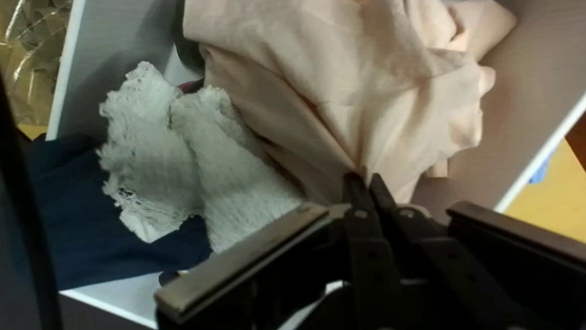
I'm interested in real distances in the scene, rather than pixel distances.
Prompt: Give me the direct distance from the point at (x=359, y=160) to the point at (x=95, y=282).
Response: 25.4 cm.

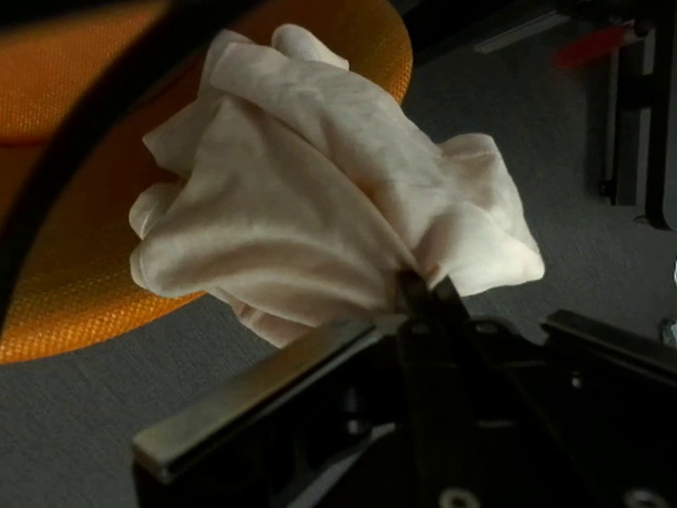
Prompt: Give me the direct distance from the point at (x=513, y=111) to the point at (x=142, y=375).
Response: 123.0 cm.

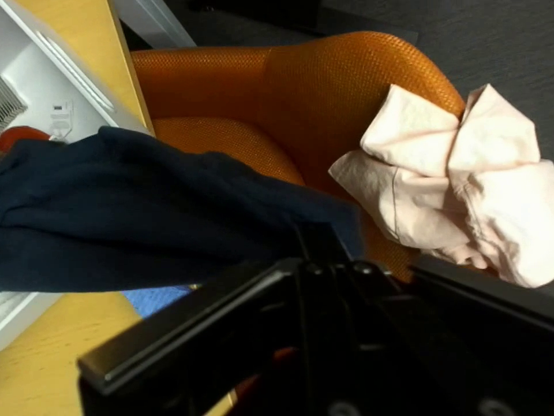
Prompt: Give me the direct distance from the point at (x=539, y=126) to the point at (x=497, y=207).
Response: 105.2 cm.

